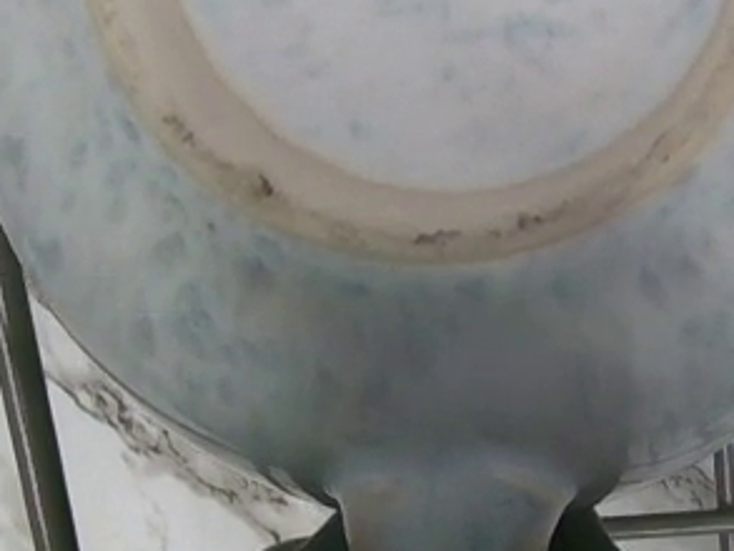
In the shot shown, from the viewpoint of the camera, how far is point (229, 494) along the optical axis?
0.22 metres

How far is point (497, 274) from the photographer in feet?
0.30

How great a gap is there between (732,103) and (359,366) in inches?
1.73

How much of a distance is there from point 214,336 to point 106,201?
0.02 metres

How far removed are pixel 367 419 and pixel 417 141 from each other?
0.03m

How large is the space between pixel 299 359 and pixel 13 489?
0.15m

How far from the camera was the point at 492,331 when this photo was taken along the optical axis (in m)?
0.09

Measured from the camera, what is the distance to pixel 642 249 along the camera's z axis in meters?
0.09

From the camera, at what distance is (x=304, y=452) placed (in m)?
0.10

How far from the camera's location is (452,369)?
0.09 meters

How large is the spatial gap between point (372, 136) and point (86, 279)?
0.109 feet

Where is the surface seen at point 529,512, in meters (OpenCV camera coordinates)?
(0.017, 0.024, 0.098)

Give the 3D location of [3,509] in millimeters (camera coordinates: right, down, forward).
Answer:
(-80, 53, 229)

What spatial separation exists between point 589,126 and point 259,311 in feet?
0.12

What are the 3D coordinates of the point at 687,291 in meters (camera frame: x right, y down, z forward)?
(0.031, 0.001, 0.093)

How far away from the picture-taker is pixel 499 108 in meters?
0.09

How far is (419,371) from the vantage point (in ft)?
0.31

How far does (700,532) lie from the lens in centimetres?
19.2
